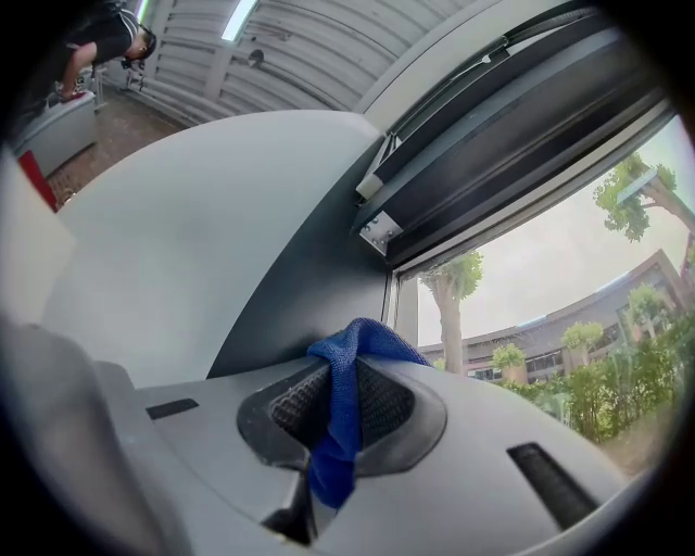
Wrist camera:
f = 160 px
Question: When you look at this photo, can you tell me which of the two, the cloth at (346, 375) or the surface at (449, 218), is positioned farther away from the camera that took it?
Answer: the surface at (449, 218)

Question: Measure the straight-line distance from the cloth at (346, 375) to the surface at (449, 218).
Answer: Roughly 16.7 cm in a straight line.

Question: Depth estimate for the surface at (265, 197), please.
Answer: The depth is 18.9 cm.

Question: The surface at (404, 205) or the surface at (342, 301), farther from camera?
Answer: The surface at (404, 205).

